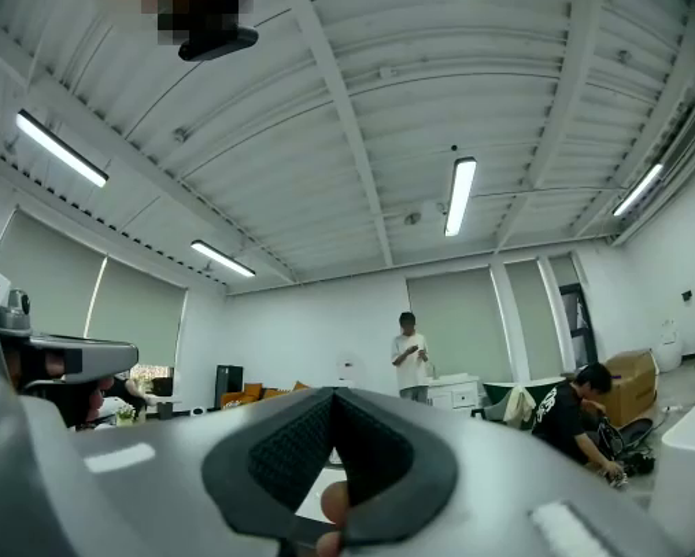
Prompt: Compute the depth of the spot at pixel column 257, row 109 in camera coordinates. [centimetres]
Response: 123.5

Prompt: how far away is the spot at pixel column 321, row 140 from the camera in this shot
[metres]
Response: 1.584

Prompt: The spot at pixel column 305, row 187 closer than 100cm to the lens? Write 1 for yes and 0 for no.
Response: 0

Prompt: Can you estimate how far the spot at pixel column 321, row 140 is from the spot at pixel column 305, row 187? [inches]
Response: 22.3

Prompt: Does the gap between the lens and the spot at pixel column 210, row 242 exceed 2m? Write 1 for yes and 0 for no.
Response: 1

